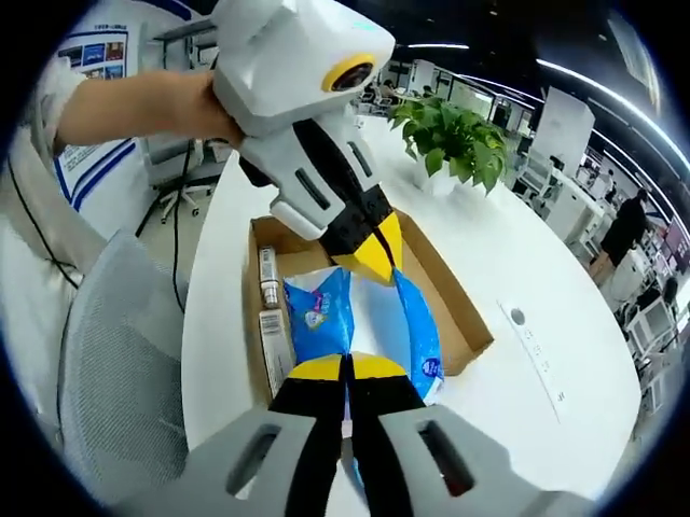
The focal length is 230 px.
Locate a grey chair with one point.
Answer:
(119, 354)

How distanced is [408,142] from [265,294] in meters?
0.66

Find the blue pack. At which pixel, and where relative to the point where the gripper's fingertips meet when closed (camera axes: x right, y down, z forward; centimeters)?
(323,312), offset (-2.5, -1.9, 0.8)

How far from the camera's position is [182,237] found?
1.47 meters

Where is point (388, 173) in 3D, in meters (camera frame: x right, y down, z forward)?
(0.143, -0.270, 0.720)

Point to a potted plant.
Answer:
(458, 135)

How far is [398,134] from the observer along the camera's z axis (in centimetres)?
118.1

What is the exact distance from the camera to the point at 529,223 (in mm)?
639

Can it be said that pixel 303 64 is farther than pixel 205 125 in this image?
No

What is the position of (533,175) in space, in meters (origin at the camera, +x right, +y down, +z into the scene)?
(2.509, -1.066, 2.130)

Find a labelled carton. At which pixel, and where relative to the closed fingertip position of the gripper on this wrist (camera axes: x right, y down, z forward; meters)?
(274, 333), offset (-0.093, 0.035, 0.112)

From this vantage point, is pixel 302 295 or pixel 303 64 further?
pixel 302 295

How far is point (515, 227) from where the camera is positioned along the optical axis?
594 mm

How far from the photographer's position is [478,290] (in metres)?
0.40

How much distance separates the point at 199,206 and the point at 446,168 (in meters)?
2.04

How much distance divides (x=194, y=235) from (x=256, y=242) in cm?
154.9

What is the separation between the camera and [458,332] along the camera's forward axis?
0.32m

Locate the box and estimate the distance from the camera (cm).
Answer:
(458, 318), 32.6 cm

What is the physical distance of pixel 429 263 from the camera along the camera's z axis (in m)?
0.39

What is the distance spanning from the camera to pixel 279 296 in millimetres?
343

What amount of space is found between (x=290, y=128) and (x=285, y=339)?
213 mm

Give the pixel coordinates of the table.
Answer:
(562, 322)

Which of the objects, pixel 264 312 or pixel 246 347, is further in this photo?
pixel 246 347
